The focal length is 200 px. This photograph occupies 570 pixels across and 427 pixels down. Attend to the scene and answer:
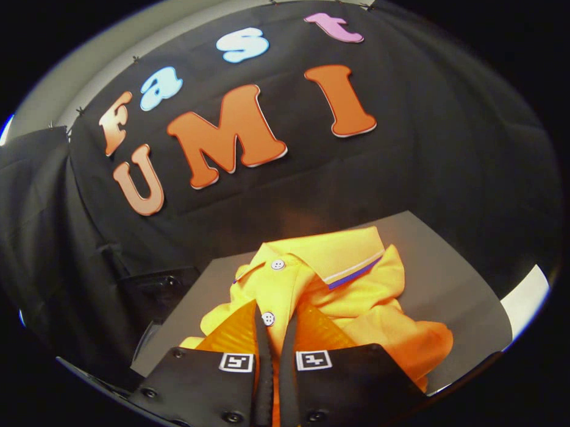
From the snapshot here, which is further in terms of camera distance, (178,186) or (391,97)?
(178,186)

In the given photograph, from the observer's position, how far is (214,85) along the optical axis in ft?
1.206

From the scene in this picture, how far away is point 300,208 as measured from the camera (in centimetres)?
52.2

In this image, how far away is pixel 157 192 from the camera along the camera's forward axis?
52.7 centimetres

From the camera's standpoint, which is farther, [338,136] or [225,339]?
[338,136]

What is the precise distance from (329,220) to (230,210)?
273 millimetres

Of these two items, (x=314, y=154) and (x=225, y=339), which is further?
(x=314, y=154)

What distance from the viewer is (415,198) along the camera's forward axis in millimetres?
482

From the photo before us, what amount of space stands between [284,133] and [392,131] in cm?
26.7

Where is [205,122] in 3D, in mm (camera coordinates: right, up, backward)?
(-192, 258, -415)

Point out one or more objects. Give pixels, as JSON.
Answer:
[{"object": "white strip", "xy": [527, 301]}, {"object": "white button", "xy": [267, 318]}, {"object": "yellow-orange polo shirt", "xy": [344, 279]}]

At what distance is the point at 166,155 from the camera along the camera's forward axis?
463 millimetres

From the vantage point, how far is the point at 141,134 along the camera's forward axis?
17.22 inches

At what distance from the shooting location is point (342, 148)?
433mm

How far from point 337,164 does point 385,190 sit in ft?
0.504

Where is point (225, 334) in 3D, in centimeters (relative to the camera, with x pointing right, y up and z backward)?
(-3.1, -7.5, -8.6)

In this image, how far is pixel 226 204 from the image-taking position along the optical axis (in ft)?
1.751

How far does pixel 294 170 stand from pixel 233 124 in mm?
196
